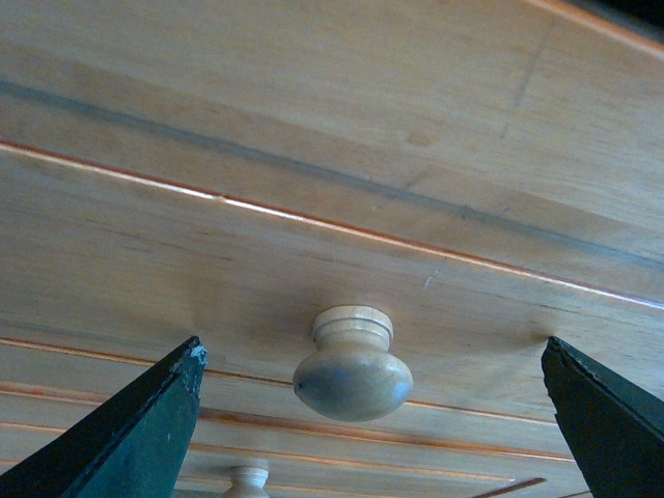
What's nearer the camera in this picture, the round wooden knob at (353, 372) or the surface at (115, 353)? the round wooden knob at (353, 372)
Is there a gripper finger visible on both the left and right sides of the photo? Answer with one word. Yes
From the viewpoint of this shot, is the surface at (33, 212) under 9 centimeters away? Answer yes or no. yes
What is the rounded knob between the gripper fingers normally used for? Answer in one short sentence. It is normally used as a handle for pulling open a drawer.
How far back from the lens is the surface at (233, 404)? approximately 13.7 centimeters
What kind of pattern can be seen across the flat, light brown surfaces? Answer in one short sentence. They have a natural wood grain pattern.
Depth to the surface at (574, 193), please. approximately 6.5 centimeters
